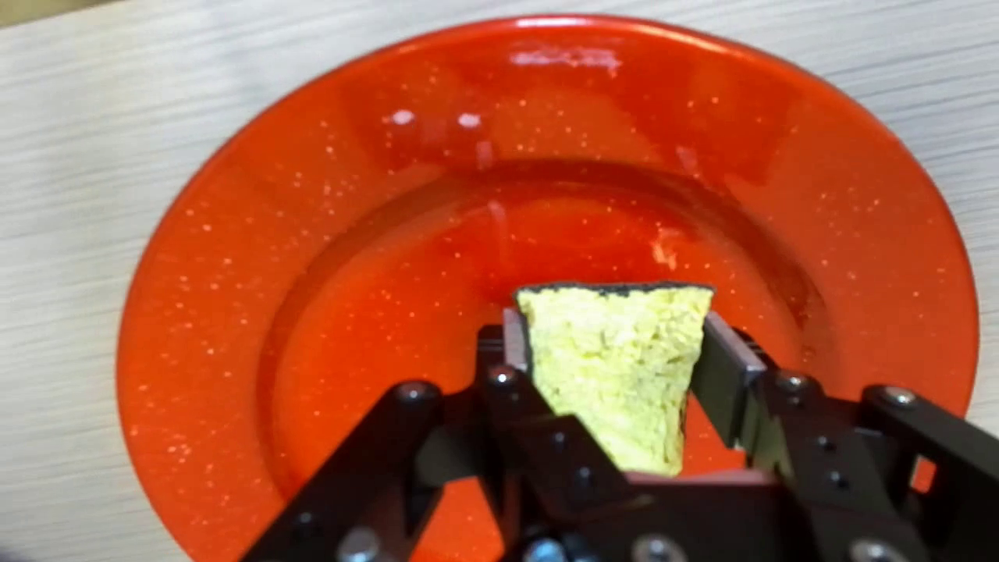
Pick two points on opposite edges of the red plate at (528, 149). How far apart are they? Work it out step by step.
Physical span ≈ 22.2 cm
Edges: (120, 339), (926, 176)
Span in pixels = √((926 - 120)² + (339 - 176)²) = 822 px
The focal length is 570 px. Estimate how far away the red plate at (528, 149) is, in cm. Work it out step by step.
Distance from the camera = focal length · physical span / span in pixels = 570 · 22.2 / 822 = 15.4 cm
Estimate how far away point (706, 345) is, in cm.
15.5
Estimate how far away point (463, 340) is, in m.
0.183
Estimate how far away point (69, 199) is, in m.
0.161
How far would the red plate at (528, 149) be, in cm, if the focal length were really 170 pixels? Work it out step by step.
Distance from the camera = focal length · physical span / span in pixels = 170 · 22.2 / 822 = 4.6 cm
